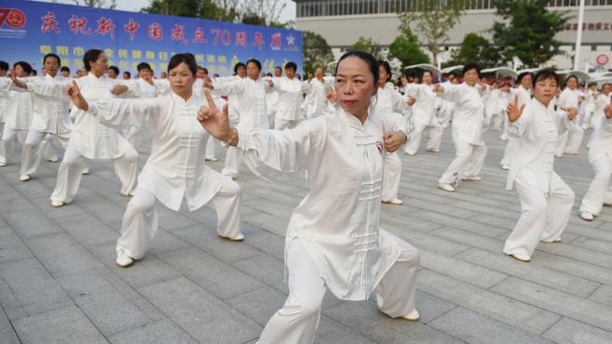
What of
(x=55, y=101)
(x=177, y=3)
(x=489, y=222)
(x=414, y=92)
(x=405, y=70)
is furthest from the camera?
(x=177, y=3)

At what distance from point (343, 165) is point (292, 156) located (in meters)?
0.28

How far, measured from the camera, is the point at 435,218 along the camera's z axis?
5707mm

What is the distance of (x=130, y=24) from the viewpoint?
16.9 metres

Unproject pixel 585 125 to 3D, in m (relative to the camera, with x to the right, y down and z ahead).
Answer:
(9.78, -1.61, 16.92)

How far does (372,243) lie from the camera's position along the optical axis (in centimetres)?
272

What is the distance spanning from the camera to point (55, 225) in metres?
5.08

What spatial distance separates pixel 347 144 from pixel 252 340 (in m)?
1.29

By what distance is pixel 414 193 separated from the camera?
22.9 ft

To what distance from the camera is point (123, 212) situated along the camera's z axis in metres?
5.61

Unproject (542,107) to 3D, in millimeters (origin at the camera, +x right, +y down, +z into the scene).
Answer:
(2264, -620, 4629)

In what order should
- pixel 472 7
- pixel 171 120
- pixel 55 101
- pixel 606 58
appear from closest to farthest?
pixel 171 120, pixel 55 101, pixel 606 58, pixel 472 7

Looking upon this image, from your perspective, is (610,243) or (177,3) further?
(177,3)

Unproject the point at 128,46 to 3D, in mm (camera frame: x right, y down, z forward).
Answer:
(-6202, -4400, 16859)

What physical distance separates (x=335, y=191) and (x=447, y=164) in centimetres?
745

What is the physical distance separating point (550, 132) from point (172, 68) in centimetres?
357

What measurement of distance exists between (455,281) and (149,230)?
8.36 ft

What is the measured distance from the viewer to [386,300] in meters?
3.11

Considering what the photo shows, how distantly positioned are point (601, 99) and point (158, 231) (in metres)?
12.0

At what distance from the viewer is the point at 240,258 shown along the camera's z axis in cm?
423

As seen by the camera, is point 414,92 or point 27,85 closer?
point 27,85

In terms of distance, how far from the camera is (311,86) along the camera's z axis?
444 inches

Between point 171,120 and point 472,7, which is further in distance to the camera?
point 472,7
